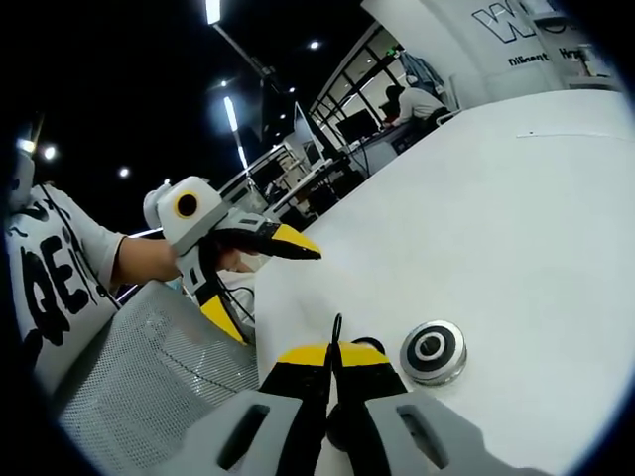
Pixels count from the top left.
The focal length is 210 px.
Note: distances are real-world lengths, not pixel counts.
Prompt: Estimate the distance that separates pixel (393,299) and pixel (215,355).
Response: 9.1 inches

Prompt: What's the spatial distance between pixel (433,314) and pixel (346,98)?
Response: 176.1 inches

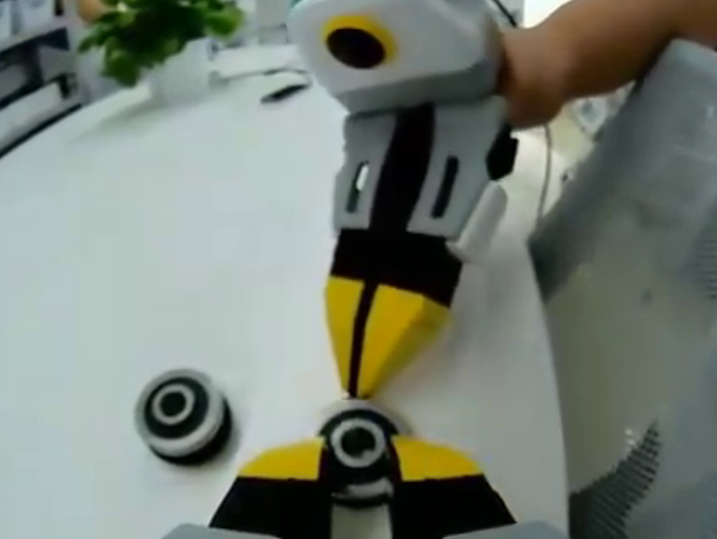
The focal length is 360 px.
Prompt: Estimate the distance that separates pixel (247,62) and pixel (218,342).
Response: 44.1 inches

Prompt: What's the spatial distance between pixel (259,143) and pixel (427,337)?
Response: 13.6 inches

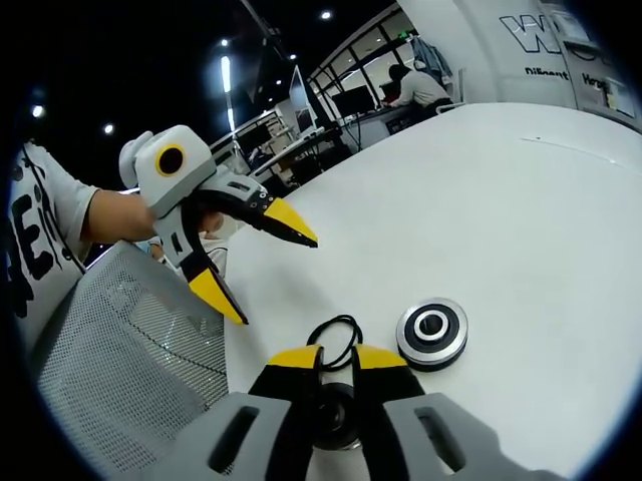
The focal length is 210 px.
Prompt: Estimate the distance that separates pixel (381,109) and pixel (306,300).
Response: 92.3 inches

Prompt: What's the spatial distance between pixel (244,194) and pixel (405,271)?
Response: 5.9 inches

